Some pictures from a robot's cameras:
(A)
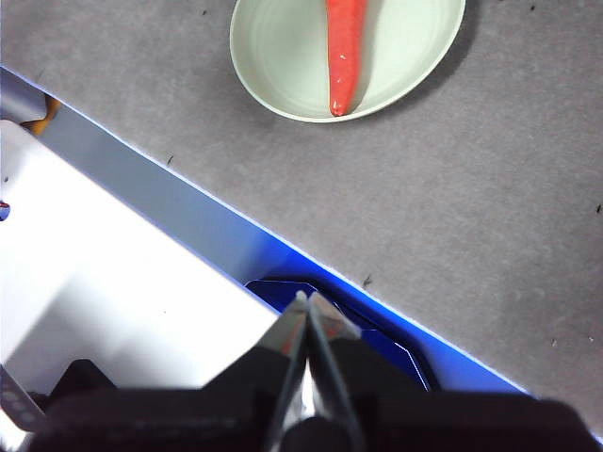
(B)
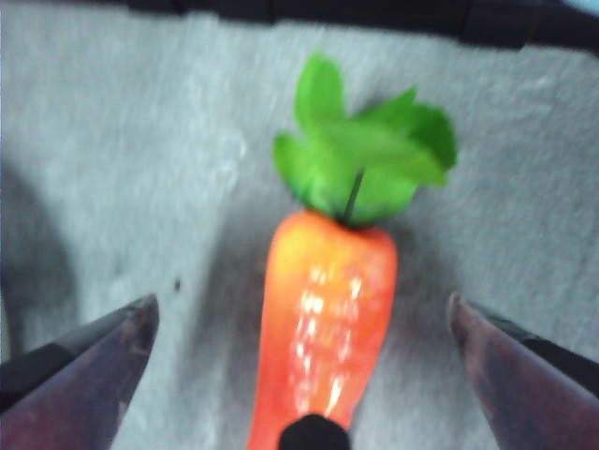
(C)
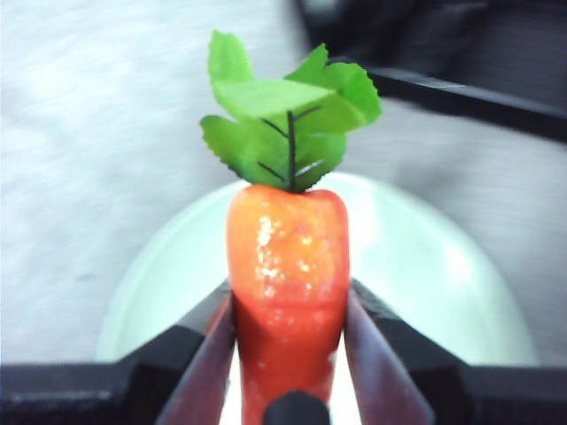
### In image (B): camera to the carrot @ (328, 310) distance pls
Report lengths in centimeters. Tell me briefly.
The depth of the carrot @ (328, 310) is 11.8 centimetres.

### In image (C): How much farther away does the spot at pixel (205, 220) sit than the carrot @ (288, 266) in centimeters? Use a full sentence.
Compared with the carrot @ (288, 266), the spot at pixel (205, 220) is farther from the lens by 16.9 centimetres.

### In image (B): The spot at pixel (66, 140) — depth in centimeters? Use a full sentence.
Seen from the camera, the spot at pixel (66, 140) lies at a depth of 17.8 centimetres.

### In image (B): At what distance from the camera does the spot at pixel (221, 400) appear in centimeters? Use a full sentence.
The z-distance from the camera to the spot at pixel (221, 400) is 15.0 centimetres.

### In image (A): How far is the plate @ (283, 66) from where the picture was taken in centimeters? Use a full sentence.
The range from the camera to the plate @ (283, 66) is 38.8 centimetres.

